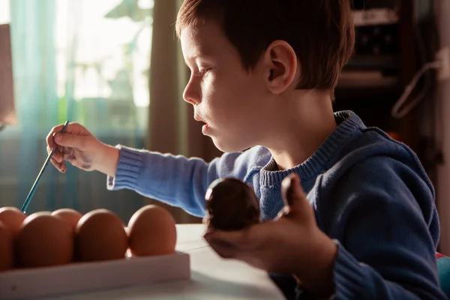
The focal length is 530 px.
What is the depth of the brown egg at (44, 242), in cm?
53.0
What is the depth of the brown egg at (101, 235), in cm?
55.4
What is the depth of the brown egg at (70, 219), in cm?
61.4
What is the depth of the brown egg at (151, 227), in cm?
57.9
